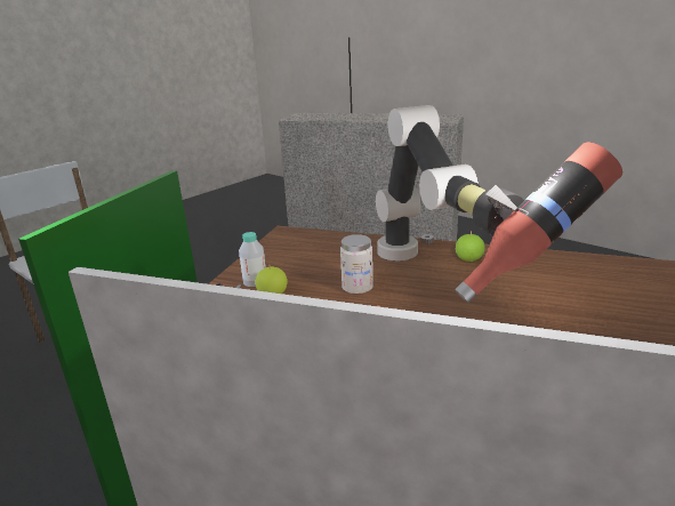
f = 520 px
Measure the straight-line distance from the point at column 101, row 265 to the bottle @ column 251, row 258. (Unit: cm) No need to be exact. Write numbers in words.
Forty-five centimetres.

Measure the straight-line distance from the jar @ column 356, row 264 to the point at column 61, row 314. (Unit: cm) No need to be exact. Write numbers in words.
Seventy-two centimetres.

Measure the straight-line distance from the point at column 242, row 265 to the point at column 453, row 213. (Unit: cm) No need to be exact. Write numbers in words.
One hundred fifty-one centimetres.

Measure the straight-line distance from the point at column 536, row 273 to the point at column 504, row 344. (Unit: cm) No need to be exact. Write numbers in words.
Sixty-one centimetres.

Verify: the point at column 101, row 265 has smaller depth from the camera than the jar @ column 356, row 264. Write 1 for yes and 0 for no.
0

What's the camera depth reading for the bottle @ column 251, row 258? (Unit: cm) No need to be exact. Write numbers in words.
One hundred sixteen centimetres.

